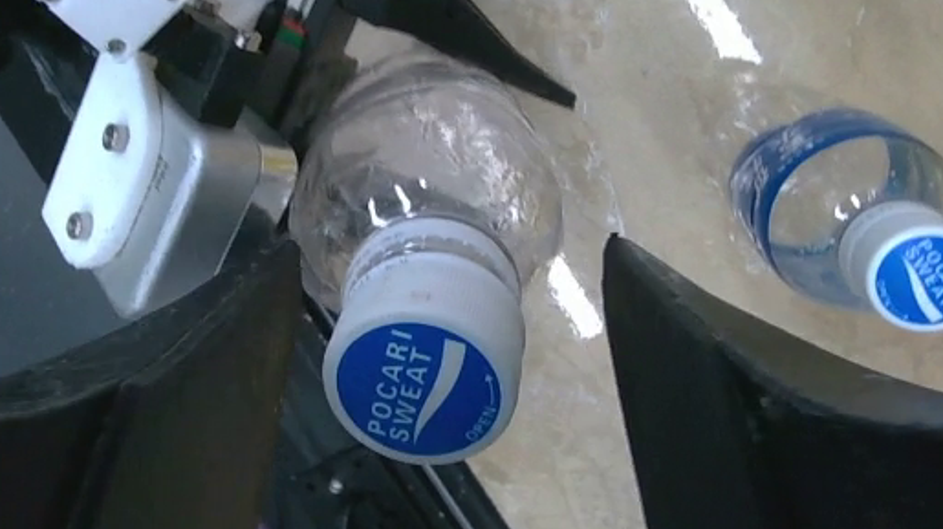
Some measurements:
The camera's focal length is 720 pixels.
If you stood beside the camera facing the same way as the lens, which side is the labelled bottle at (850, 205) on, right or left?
Right

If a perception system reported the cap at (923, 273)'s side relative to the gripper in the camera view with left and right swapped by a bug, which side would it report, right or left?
Left

